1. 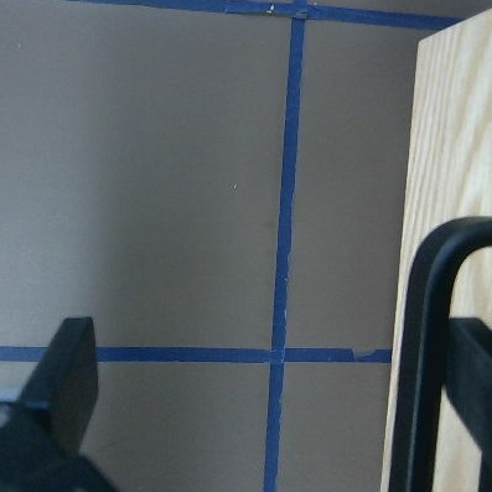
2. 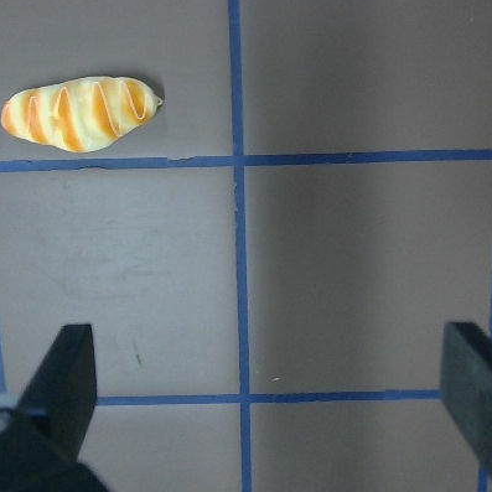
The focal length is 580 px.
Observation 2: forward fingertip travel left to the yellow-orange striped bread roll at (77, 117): 0.331m
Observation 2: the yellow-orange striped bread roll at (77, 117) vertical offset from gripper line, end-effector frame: 0.033m up
